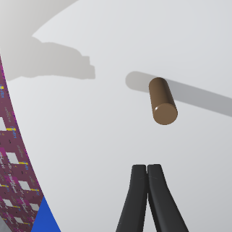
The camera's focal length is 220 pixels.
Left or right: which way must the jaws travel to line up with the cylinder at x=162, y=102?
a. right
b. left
a.

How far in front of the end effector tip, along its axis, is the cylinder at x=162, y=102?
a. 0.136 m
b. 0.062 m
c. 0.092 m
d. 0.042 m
c.

